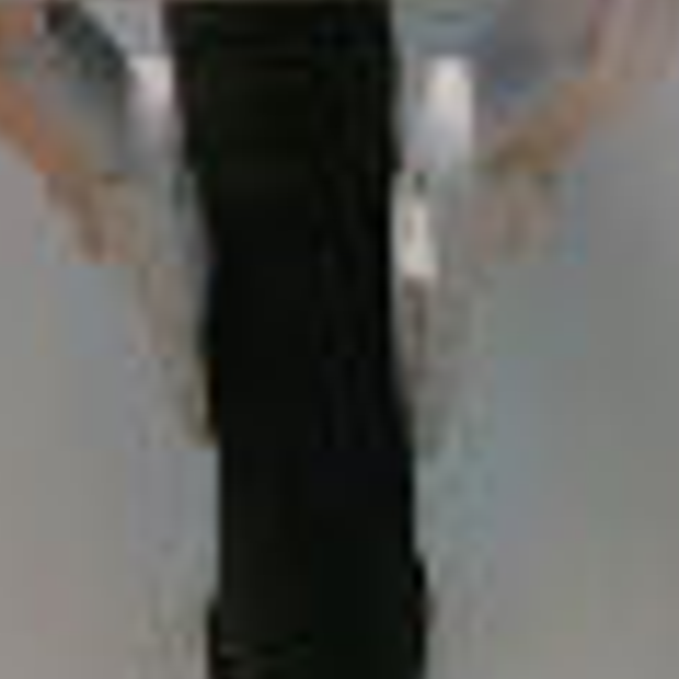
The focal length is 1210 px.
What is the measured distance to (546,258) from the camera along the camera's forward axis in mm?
322

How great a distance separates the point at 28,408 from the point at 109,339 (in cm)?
2.7

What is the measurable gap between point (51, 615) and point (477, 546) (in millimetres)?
112

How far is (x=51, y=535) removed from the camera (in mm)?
307

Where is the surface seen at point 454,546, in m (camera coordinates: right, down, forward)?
(0.031, 0.056, 0.322)

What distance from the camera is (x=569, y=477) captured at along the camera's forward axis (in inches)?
12.71

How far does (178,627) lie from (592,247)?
5.80 inches

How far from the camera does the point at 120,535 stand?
12.18 inches

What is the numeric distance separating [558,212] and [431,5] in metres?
0.063

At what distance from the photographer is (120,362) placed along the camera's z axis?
307mm

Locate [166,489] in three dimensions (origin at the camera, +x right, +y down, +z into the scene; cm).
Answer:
(-4.4, 3.9, 31.0)

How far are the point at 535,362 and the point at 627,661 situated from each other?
0.280 ft

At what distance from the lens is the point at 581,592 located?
32.4cm

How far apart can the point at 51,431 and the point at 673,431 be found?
0.163 meters

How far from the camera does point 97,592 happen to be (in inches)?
12.18

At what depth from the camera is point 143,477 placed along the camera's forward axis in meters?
0.309

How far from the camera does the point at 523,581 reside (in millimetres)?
323

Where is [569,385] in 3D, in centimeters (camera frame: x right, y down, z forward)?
(6.1, 1.2, 32.2)
